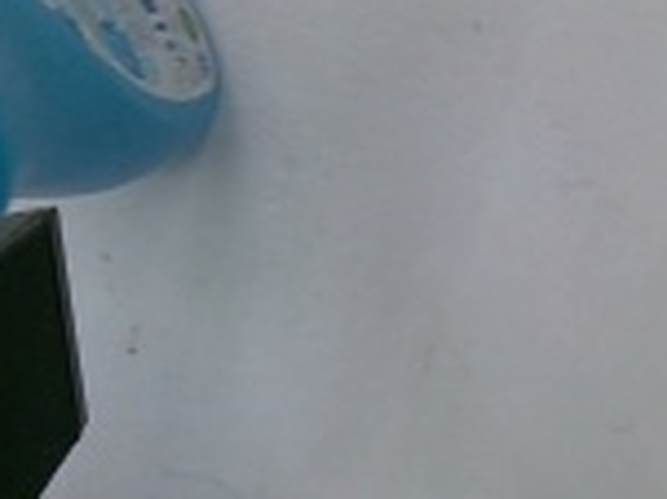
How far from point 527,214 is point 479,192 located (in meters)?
0.02

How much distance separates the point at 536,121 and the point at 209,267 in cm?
11.2

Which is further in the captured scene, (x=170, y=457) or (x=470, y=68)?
(x=170, y=457)

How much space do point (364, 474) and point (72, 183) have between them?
0.15 metres

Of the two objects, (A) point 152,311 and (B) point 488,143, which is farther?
(A) point 152,311

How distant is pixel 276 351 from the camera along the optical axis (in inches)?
12.38

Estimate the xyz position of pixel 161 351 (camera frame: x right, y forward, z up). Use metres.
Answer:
(-0.054, 0.319, -0.033)

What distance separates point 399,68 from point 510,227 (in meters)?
0.06

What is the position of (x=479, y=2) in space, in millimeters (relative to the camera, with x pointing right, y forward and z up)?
(44, 282, 74)

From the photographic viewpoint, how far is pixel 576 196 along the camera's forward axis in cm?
29.0

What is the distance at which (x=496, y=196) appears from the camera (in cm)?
29.4

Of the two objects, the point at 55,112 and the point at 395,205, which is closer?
the point at 55,112

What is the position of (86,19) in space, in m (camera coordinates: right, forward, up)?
(-0.050, 0.203, 0.047)

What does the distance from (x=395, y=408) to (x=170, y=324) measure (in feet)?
0.25

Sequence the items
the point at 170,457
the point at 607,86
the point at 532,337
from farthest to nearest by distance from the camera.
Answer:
the point at 170,457 > the point at 532,337 > the point at 607,86

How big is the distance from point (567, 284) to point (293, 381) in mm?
94

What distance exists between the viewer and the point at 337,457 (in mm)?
320

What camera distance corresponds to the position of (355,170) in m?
0.30

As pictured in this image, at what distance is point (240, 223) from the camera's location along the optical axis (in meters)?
0.31

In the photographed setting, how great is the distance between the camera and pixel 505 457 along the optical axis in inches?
12.29

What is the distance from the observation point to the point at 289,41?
292 mm

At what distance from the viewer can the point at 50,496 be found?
0.34m

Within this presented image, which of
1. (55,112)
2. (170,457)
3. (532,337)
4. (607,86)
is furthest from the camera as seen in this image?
(170,457)
